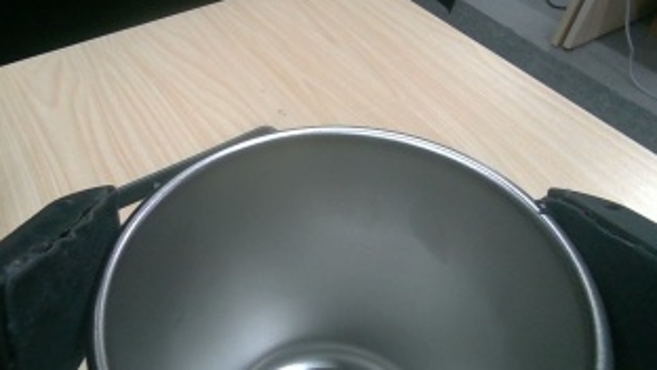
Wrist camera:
Prompt: how much deeper in the frame is the point at x=272, y=15 than the steel cup near x=344, y=268
1: 0.17 m
2: 0.34 m
Response: 2

Prompt: Which is at less depth: the point at x=445, y=286 or the point at x=127, y=326?
1: the point at x=127, y=326
2: the point at x=445, y=286
Response: 1

Prompt: Kindly provide the distance between the point at x=224, y=293 and the steel cup near x=344, y=268.
1: 0.06 m
2: 0.03 m
3: 0.04 m
Response: 2

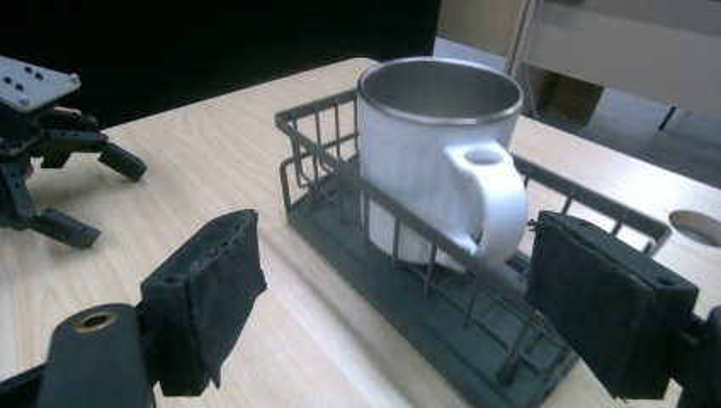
Prompt: Which is at less depth: the mug near x=425, y=160 or the point at x=181, y=164?
1: the point at x=181, y=164
2: the mug near x=425, y=160
Response: 2

Prompt: Kindly provide the distance between the mug near x=425, y=160 and the point at x=490, y=243.
1: 0.13 m
2: 0.08 m
3: 0.05 m
Response: 3

